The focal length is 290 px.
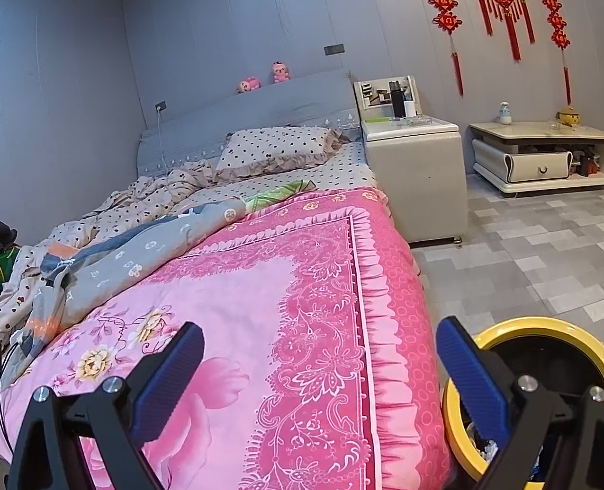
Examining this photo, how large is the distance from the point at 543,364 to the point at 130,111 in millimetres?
3209

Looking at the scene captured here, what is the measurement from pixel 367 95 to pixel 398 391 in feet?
6.89

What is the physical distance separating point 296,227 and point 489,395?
68.5cm

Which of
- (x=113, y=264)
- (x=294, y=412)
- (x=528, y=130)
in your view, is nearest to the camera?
(x=294, y=412)

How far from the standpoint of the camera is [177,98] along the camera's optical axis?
2337mm

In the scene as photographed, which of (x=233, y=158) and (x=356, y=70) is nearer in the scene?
(x=233, y=158)

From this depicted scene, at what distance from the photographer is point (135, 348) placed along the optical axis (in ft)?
1.51

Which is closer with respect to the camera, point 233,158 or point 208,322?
point 208,322

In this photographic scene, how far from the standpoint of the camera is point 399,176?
1245 millimetres

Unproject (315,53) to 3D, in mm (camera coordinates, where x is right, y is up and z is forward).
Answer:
(86, 1555, 1998)

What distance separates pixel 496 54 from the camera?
1.66 meters

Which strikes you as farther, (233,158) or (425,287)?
(233,158)

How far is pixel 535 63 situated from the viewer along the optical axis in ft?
5.15

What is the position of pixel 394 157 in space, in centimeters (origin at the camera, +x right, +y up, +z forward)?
(40.9, 39.0, 121.3)

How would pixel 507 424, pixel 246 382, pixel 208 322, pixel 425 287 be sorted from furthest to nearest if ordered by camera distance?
pixel 425 287, pixel 208 322, pixel 246 382, pixel 507 424

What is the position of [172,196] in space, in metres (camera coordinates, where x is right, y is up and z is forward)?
(-0.805, 0.293, 1.660)

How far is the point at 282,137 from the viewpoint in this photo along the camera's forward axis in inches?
68.70

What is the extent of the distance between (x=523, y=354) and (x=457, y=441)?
0.681ft

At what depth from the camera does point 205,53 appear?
6.883 feet

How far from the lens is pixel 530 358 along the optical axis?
0.32m

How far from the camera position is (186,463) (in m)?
0.23

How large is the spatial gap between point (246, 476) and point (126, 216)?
1.65m

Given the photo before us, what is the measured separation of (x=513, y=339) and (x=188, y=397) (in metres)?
0.46
